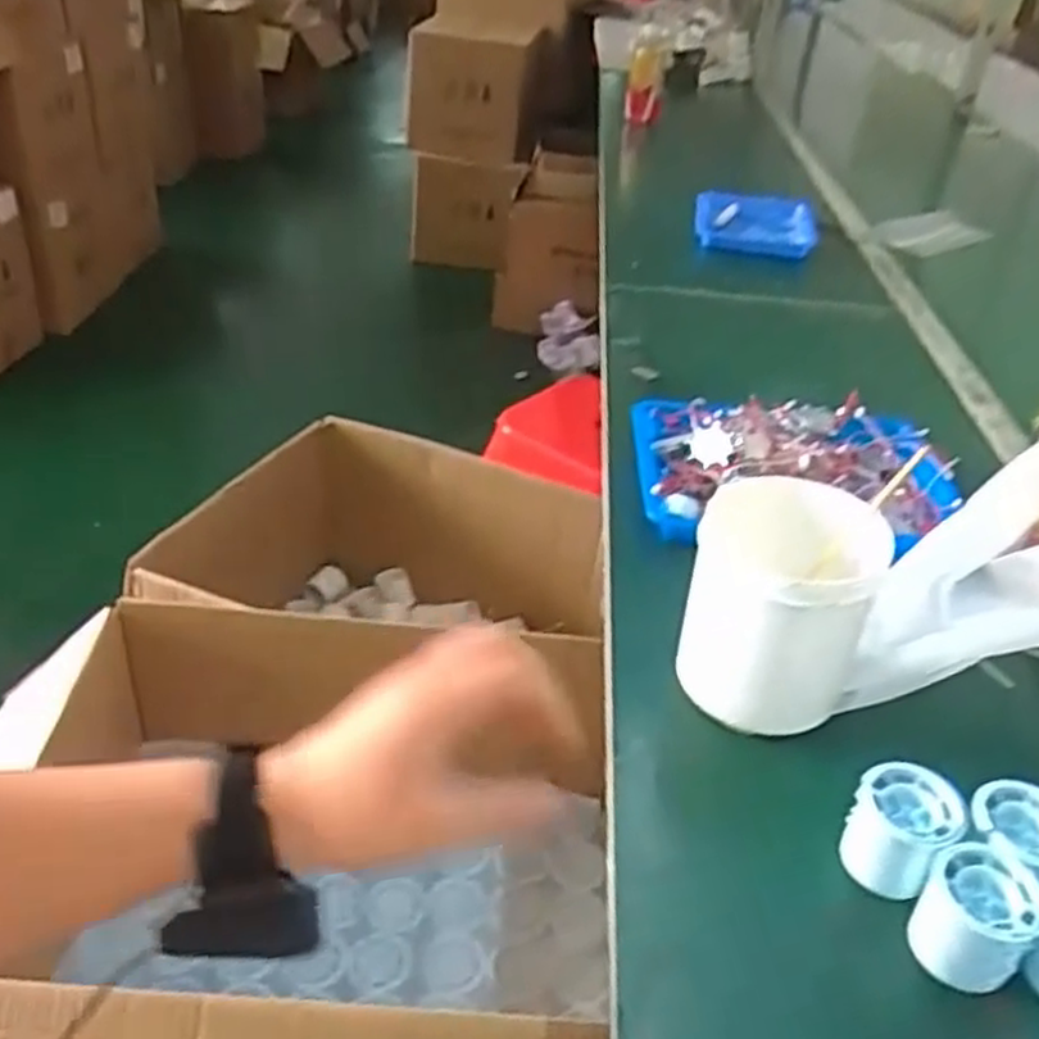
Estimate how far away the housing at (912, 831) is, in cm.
54.3
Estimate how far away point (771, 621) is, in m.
0.566
